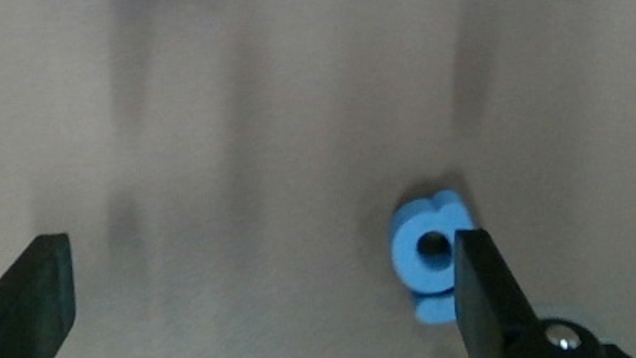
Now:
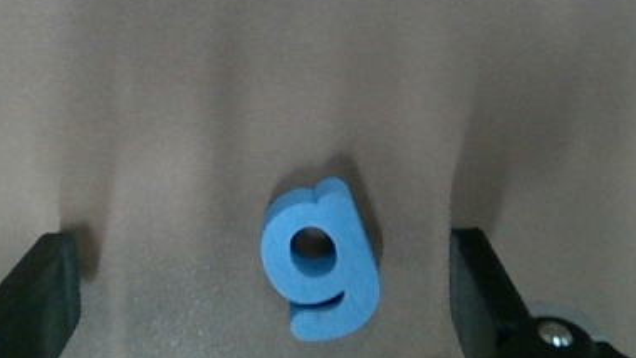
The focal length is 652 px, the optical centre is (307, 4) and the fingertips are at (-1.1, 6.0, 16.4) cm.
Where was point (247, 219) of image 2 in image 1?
[377, 225]
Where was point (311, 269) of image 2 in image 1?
[432, 265]
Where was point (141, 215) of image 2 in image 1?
[289, 224]
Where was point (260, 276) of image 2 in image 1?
[391, 272]
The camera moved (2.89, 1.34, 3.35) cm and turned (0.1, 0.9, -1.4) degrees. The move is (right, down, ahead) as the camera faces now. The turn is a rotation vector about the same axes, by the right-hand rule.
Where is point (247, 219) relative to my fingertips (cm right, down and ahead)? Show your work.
In image 1: (377, 225)
Lens distortion: small
With the camera's turn undone = (377, 225) rotated by (-0.1, -0.9, 1.4) degrees = (361, 227)
Parallax in x = 361 - 247 = 114 px
Pixels from centre = 361 - 307 = 54 px
Depth = (focal length · move right - pixels from centre · move ahead) / parallax = (652 · 2.89 - 54 · 3.35) / 114 = (1884.28 - 180.9) / 114 = 1703.38 / 114 = 14.9 cm
Right of the camera = (x - centre x) · depth / focal length = (247 - 307) · 14.9 / 652 = -1.4 cm
Down from the camera = (y - centre y) · depth / focal length = (219 - 4) · 14.9 / 652 = 4.9 cm
Offset = (right, down, depth) - fingertips = (-1.4, 4.9, 14.9) - (-1.1, 6.0, 16.4) = (-0.3, -1.1, -1.5) cm
If I closed now, would that point be between the fingertips? maybe
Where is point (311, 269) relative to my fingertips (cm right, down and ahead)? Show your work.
In image 1: (432, 265)
Lens distortion: small
With the camera's turn undone = (432, 265) rotated by (-0.1, -0.9, 1.4) degrees = (415, 268)
Parallax in x = 415 - 311 = 104 px
Pixels from centre = 415 - 307 = 108 px
Depth = (focal length · move right - pixels from centre · move ahead) / parallax = (652 · 2.89 - 108 · 3.35) / 104 = (1884.28 - 361.8) / 104 = 1522.48 / 104 = 14.6 cm
Right of the camera = (x - centre x) · depth / focal length = (311 - 307) · 14.6 / 652 = 0.1 cm
Down from the camera = (y - centre y) · depth / focal length = (269 - 4) · 14.6 / 652 = 5.9 cm
Offset = (right, down, depth) - fingertips = (0.1, 5.9, 14.6) - (-1.1, 6.0, 16.4) = (1.2, -0.1, -1.8) cm
If I closed now, would that point be between the fingertips? yes
